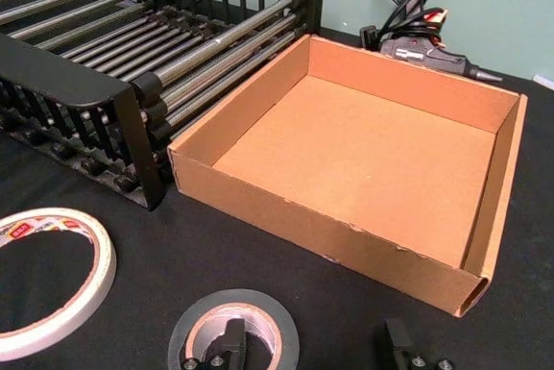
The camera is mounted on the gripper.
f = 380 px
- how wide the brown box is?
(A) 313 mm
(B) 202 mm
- B
